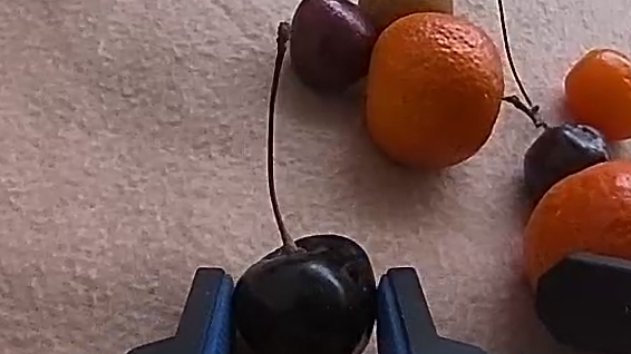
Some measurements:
Hey, how wide's the orange @ <434, 84>? Answer: Approximately 0.032 m.
